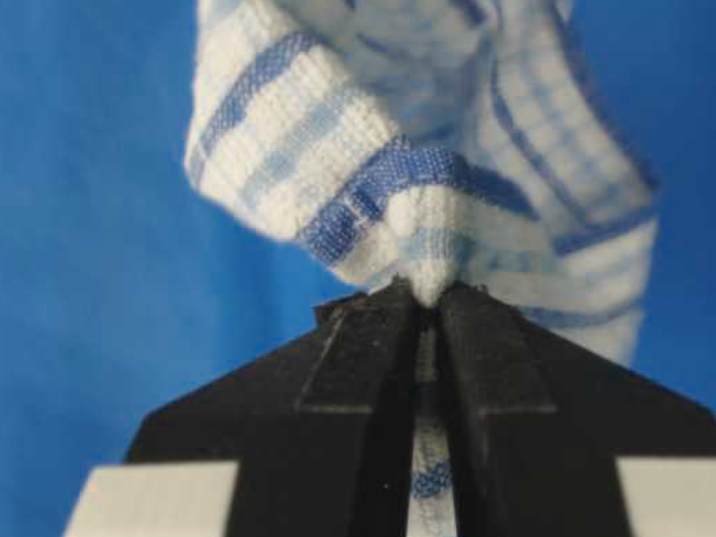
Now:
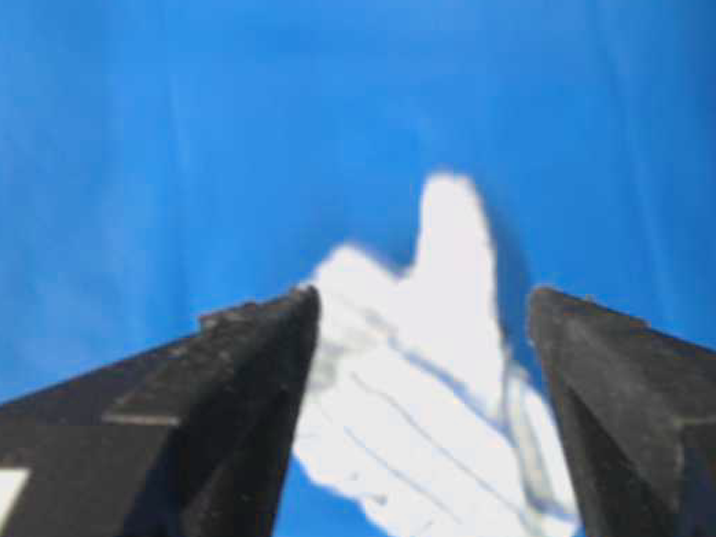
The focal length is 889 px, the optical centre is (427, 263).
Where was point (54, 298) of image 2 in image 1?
[115, 190]
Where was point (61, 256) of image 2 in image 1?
[123, 137]
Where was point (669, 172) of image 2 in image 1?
out of view
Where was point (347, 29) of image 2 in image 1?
out of view
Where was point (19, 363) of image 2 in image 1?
[75, 269]
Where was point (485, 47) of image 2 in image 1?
out of view
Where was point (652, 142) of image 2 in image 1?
out of view
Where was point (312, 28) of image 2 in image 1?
out of view
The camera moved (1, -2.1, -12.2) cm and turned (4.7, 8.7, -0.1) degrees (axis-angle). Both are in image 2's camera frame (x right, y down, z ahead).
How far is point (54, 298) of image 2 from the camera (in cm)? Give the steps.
Match in image 1: (115, 190)
Lens distortion: small
With the camera's turn undone = (115, 190) rotated by (-4.7, -8.7, 0.1) degrees = (-45, 260)
Disparity in x = -45 - 54 = -99 px
Pixels from centre = -45 - 427 = -472 px
Depth = (focal length · move right - pixels from centre · move ahead) / disparity = (889 · 1 - (-472) · (-12.2)) / (-99) = (889 - 5758.4) / (-99) = -4869.4 / (-99) = 49.2 cm
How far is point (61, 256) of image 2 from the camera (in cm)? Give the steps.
Match in image 1: (123, 137)
Lens distortion: small
With the camera's turn undone = (123, 137) rotated by (-4.7, -8.7, 0.1) degrees = (-34, 204)
Disparity in x = -34 - 61 = -95 px
Pixels from centre = -34 - 427 = -461 px
Depth = (focal length · move right - pixels from centre · move ahead) / disparity = (889 · 1 - (-461) · (-12.2)) / (-95) = (889 - 5624.2) / (-95) = -4735.2 / (-95) = 49.8 cm
